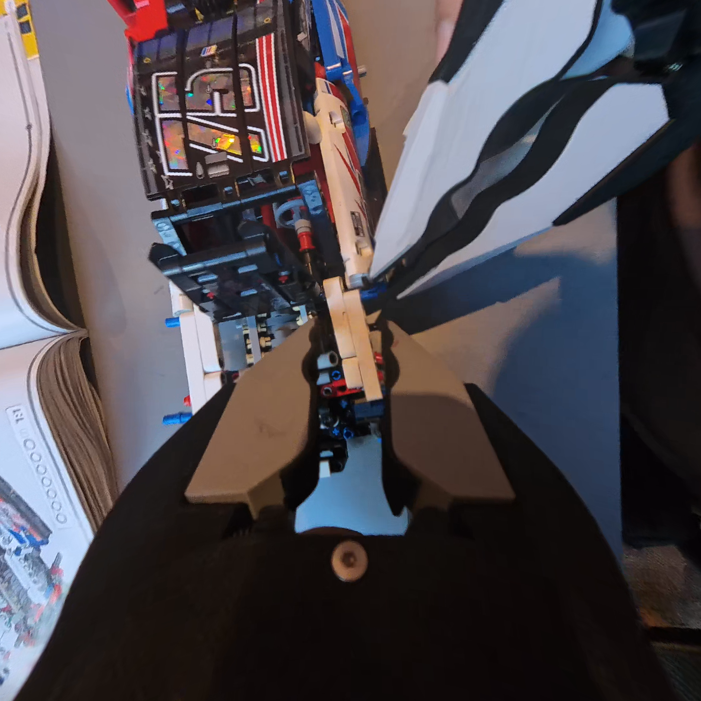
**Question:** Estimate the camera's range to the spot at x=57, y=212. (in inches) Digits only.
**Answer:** 8.5

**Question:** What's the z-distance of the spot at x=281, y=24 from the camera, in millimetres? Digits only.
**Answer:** 127

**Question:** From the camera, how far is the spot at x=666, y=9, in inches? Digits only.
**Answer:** 3.2

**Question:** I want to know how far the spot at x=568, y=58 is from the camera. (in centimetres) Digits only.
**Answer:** 8.4

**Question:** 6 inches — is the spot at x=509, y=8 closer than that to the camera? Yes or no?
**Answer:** yes

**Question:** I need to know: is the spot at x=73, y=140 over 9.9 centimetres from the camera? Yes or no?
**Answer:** yes

